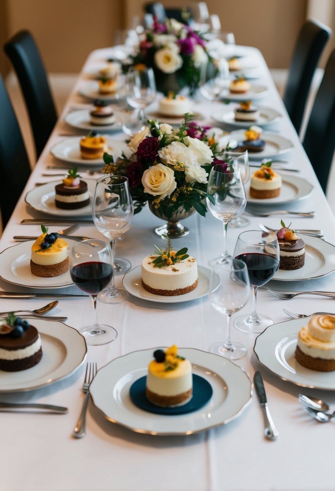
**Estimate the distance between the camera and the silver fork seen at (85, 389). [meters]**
About 1.33 m.

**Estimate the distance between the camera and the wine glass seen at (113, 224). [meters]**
About 1.62 m.

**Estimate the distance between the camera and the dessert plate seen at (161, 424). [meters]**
About 1.24 m.

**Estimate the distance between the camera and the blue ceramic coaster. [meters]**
About 1.27 m.

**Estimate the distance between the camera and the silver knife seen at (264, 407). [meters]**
About 1.29 m.

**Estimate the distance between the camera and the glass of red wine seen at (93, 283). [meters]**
About 1.42 m.

